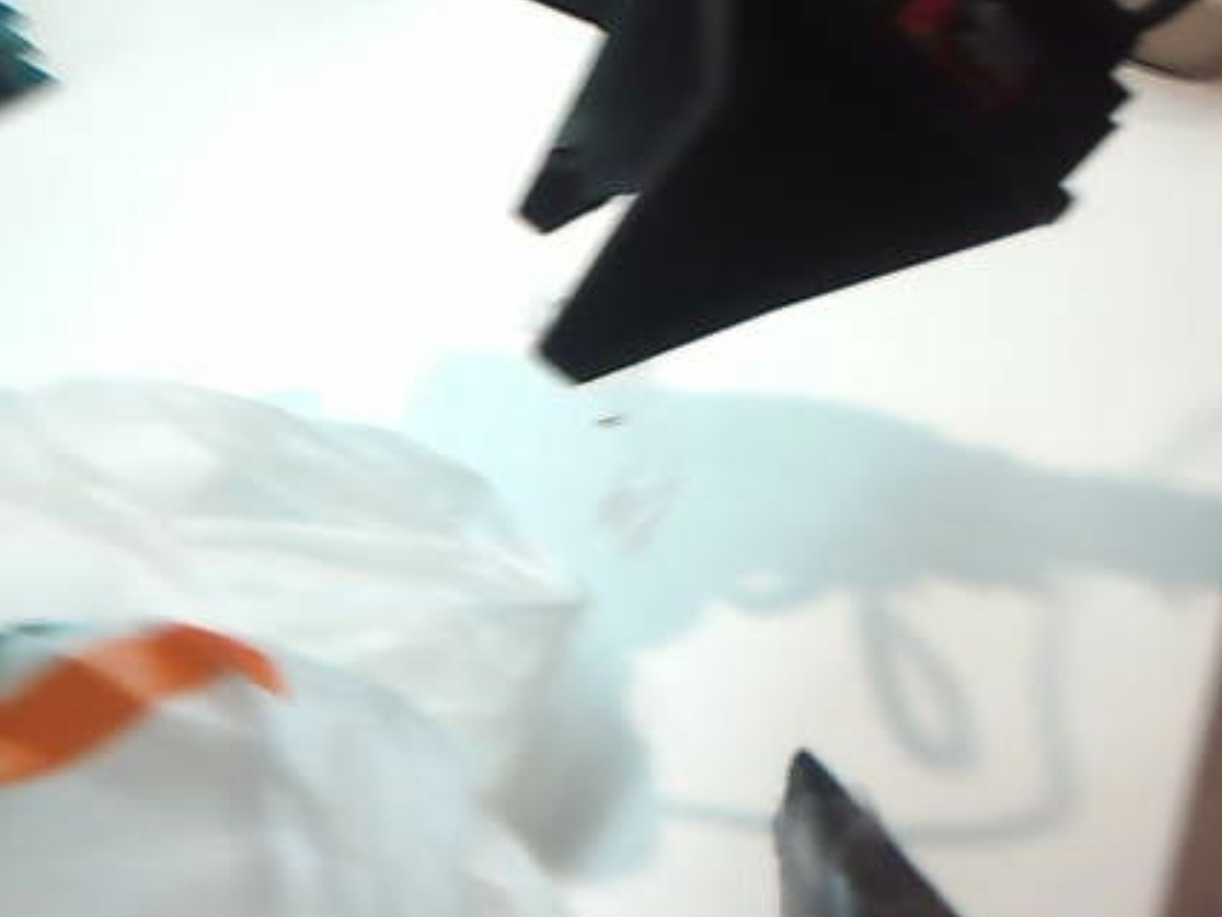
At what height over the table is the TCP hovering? 221 mm
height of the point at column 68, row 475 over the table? 54 mm
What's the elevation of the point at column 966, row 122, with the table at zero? 213 mm
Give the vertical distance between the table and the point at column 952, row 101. 216 mm
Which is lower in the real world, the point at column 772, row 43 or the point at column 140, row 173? the point at column 140, row 173
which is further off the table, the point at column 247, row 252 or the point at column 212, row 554 the point at column 212, row 554
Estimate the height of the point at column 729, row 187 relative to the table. 192 mm
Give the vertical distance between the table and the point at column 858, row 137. 204 mm
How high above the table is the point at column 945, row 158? 204 mm
